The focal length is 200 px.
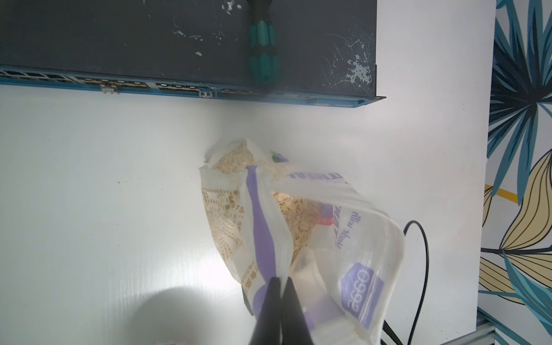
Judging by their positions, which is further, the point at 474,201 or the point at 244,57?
the point at 474,201

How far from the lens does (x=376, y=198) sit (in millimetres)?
340

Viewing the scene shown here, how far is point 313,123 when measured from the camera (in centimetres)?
30.0

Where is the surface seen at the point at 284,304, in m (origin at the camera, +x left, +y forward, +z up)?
(-0.003, 0.075, -0.046)

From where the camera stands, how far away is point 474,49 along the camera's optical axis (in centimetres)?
38.3

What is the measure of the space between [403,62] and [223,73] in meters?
0.31

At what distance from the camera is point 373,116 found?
32.8cm

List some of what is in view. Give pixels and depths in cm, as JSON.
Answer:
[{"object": "switch", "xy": [179, 39], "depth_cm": 20.6}]

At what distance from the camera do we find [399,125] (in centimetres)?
34.4

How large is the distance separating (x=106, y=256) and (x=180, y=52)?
0.765ft

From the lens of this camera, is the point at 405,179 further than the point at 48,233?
Yes

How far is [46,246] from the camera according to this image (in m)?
0.22

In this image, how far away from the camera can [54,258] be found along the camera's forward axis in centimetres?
22.5

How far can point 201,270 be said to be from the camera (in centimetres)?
26.8

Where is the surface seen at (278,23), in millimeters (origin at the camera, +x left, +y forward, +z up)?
(-3, 231, 161)

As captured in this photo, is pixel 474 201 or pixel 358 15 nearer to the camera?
pixel 358 15

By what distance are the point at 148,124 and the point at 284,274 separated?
0.780 ft

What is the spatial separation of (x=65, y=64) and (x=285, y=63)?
21.0 centimetres
